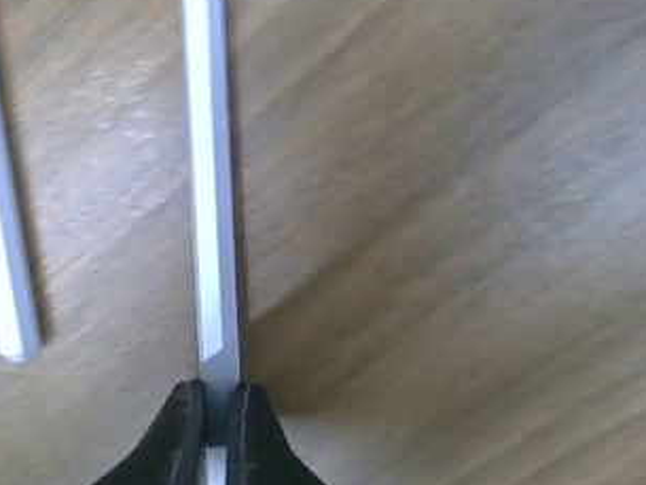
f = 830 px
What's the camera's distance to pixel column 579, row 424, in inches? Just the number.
5.7
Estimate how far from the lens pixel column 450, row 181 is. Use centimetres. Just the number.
13.7
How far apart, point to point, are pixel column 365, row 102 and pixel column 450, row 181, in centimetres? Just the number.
1.9
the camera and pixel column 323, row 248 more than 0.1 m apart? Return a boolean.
true
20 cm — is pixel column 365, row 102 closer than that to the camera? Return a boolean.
true
